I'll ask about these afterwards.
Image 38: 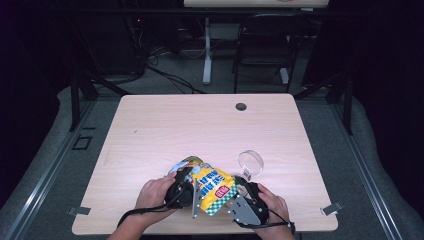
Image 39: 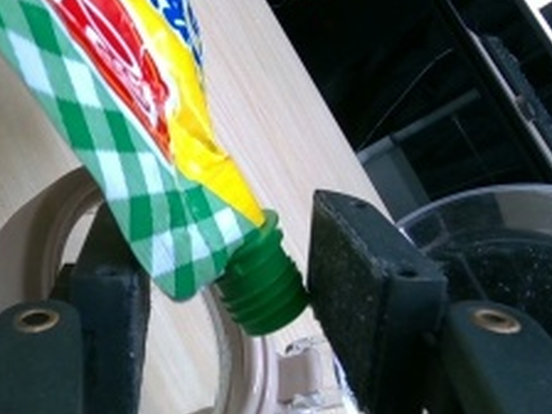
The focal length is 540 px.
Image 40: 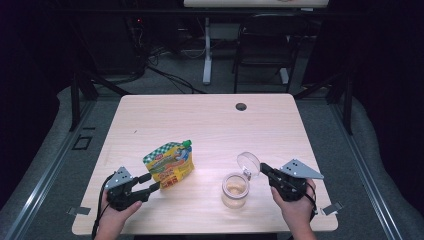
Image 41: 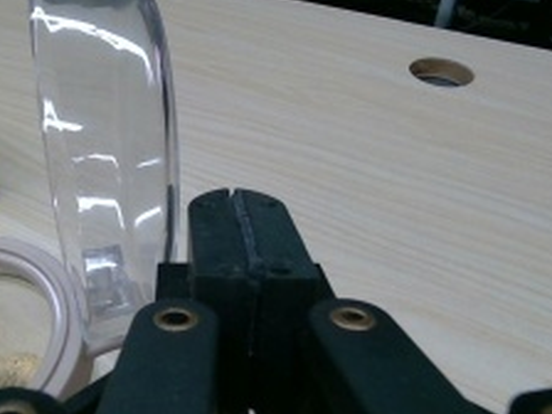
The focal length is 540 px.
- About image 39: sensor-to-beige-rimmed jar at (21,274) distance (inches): 3
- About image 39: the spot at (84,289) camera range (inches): 3
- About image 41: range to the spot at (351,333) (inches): 3
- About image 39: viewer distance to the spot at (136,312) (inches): 3
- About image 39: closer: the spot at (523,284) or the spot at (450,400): spot at (450,400)
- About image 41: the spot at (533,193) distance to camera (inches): 14
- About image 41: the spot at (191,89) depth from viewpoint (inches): 16
